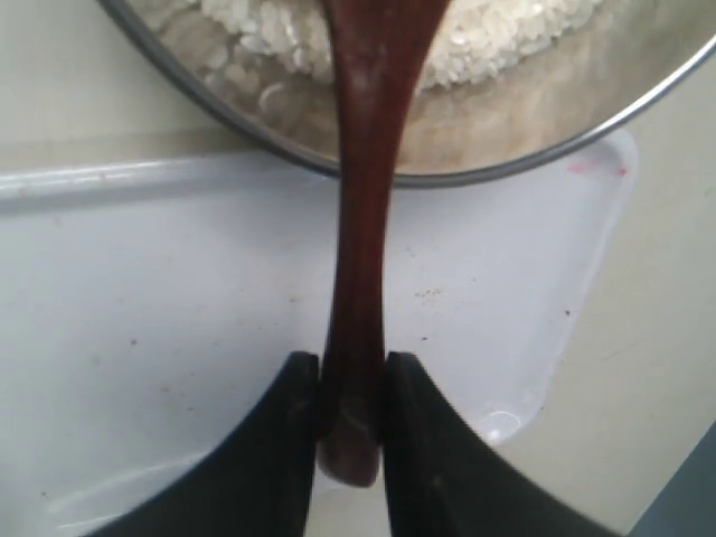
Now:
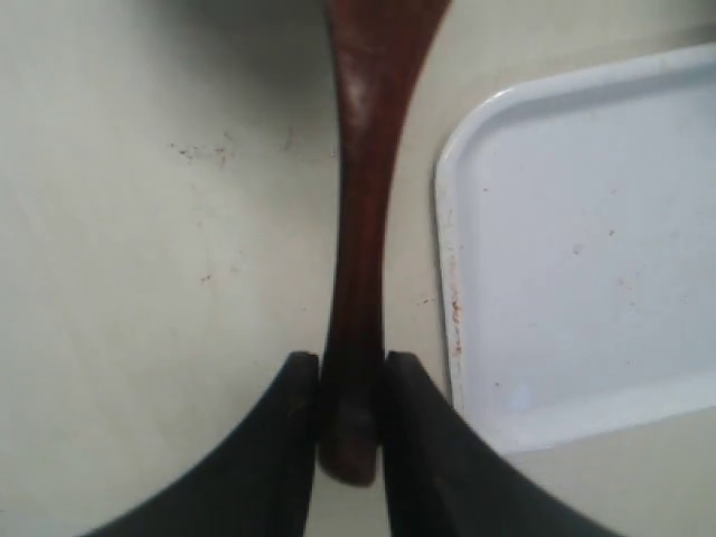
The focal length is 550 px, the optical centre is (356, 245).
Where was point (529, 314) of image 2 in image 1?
[50, 427]
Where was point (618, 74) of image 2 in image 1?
[33, 185]
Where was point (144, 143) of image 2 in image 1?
out of view
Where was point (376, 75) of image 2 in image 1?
moved
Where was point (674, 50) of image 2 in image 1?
[134, 157]
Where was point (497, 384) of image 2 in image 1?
[38, 495]
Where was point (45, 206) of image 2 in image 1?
out of view
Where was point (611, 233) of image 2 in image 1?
[129, 343]
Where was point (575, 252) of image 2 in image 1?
[87, 363]
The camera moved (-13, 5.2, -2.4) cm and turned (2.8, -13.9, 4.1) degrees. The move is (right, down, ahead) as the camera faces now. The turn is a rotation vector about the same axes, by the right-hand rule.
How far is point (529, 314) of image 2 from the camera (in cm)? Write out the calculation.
Same point in image 1: (50, 427)
Lens distortion: small
Without the rotation = (50, 427) rotated by (-2.8, 13.9, -4.1) degrees = (216, 454)
Shift in x = 216 − 529 = -313 px
Pixels from centre = 216 − 356 = -140 px
Depth = (focal length × move right − pixels from centre × move ahead) ÷ shift = (550 × (-13) − (-140) × (-2.4)) ÷ (-313) = (-7150 − 336) ÷ (-313) = -7486 ÷ (-313) = 23.9 cm
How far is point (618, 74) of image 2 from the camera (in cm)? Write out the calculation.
Same point in image 1: (33, 185)
Lens distortion: small
Without the rotation = (33, 185) rotated by (-2.8, 13.9, -4.1) degrees = (191, 233)
Shift in x = 191 − 618 = -427 px
Pixels from centre = 191 − 356 = -165 px
Depth = (focal length × move right − pixels from centre × move ahead) ÷ shift = (550 × (-13) − (-165) × (-2.4)) ÷ (-427) = (-7150 − 396) ÷ (-427) = -7546 ÷ (-427) = 17.7 cm
